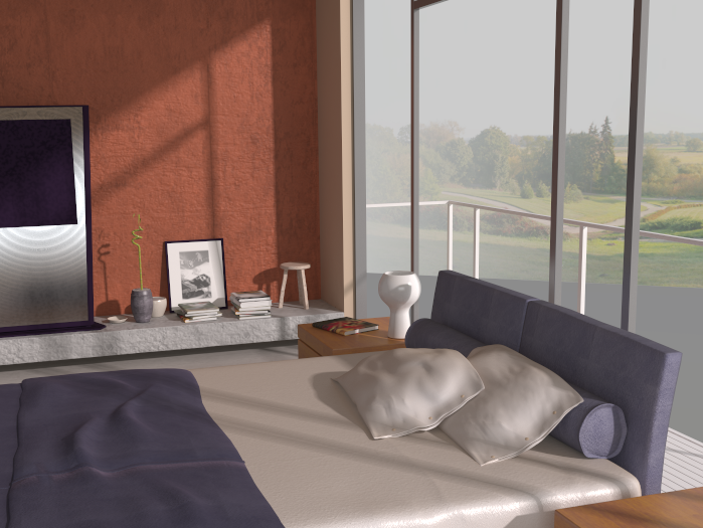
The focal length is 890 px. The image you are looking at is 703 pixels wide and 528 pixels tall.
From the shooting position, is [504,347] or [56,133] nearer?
[504,347]

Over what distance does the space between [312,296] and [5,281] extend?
243cm

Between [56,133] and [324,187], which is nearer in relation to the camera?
[56,133]

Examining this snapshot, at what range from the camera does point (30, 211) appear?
6.07 m

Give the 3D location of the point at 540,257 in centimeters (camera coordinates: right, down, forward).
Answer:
(482, -15, 2316)

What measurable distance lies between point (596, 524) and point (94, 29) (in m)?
5.31

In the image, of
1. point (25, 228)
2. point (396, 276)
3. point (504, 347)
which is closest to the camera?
point (504, 347)

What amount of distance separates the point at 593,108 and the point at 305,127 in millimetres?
16572

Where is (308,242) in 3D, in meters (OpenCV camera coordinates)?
(-0.35, -0.17, 7.24)

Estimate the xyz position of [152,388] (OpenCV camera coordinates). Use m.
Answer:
(-0.83, 0.52, 3.66)

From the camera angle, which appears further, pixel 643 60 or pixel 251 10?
pixel 251 10

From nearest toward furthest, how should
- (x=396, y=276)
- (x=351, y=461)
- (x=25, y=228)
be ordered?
(x=351, y=461), (x=396, y=276), (x=25, y=228)

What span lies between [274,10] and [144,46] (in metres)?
1.04

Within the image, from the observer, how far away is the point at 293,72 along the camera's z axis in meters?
7.00

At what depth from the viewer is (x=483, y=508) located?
2.63 m

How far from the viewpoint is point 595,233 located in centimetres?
2261

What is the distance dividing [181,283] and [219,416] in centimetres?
357

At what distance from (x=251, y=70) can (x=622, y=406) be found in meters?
4.64

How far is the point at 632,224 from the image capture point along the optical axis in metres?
3.72

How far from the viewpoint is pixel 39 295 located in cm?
612

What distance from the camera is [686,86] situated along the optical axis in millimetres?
21452

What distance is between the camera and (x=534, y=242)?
23.2 metres

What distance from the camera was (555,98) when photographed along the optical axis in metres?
4.12
